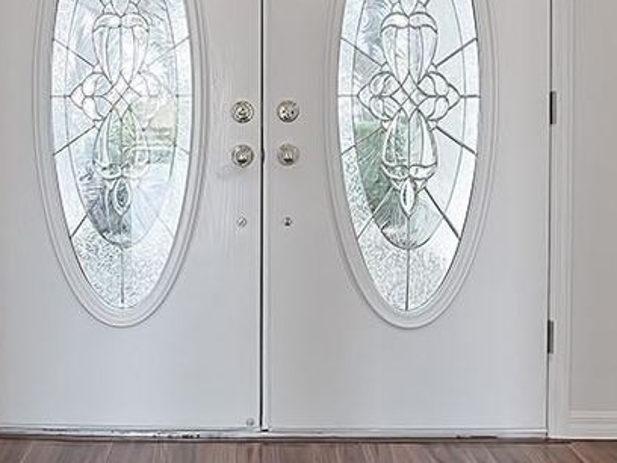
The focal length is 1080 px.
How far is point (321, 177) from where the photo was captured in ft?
11.1

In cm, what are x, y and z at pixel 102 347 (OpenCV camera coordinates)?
(-65, 36, 340)

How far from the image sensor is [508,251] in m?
3.47

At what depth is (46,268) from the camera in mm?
3359

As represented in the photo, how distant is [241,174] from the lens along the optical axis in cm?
337

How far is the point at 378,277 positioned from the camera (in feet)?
11.3

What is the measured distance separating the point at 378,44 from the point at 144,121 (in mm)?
773

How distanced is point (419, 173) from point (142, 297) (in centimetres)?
95

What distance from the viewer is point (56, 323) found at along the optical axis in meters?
3.38

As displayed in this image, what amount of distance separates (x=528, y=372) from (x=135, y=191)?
135 centimetres

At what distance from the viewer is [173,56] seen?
3.32m

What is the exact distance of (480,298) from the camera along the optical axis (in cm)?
347

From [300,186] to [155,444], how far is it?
91 cm

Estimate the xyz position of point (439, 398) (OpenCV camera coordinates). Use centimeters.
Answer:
(40, 52, 350)

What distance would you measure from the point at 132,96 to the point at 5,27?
1.48ft

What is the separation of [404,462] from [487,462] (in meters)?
0.24

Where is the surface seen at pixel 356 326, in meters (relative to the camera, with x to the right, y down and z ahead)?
(0.14, 0.29, 3.45)

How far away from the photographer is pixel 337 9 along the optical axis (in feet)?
10.9
